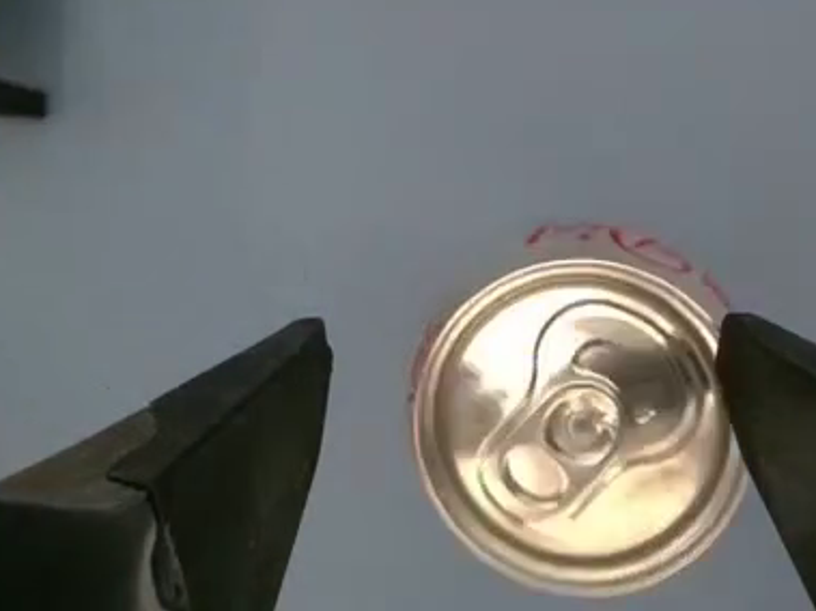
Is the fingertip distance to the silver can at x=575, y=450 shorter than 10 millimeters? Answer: nope
